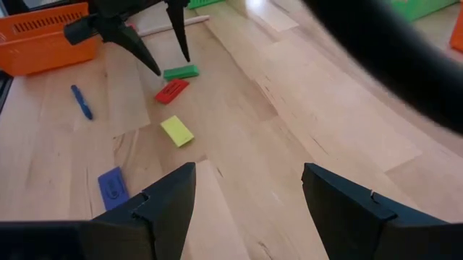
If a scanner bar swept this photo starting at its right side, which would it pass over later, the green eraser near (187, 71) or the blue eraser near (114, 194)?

the blue eraser

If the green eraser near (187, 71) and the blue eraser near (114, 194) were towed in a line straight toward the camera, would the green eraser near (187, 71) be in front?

no

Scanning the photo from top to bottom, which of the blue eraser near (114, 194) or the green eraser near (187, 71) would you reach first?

the green eraser

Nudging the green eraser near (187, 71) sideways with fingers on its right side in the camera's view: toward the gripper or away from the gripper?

away from the gripper

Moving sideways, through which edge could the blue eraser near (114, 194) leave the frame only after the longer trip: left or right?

right

